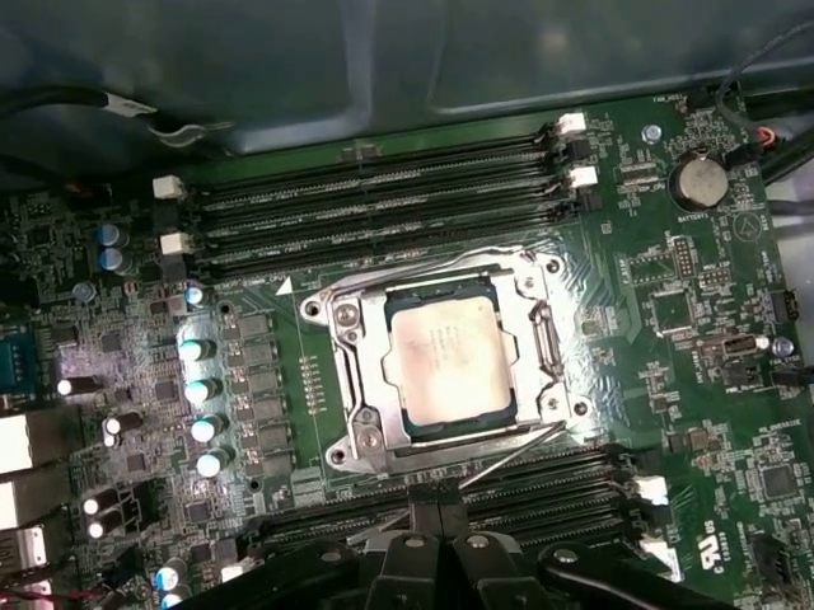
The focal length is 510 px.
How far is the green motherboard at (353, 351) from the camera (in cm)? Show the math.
True span ≈ 29.5 cm
Edge pixels: (36, 351), (798, 351)
Span in pixels = 798 - 36 = 762 px
Depth = focal length * true span / span in pixels = 510 * 29.5 / 762 = 19.7 cm
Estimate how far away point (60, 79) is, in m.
0.13
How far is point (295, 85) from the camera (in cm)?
15.8
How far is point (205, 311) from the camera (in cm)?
18.8
